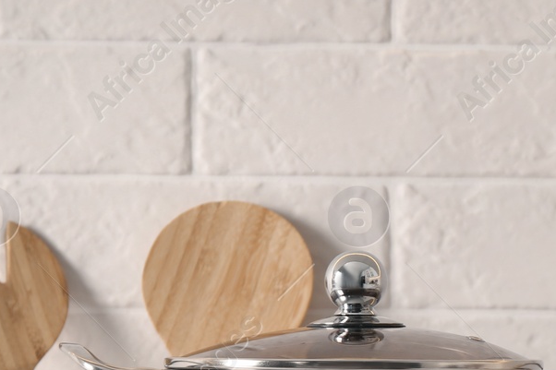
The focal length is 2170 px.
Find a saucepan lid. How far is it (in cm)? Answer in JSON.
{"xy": [359, 340], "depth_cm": 111.7}
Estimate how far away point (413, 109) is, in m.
1.398
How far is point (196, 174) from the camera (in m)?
1.400
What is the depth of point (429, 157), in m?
1.398
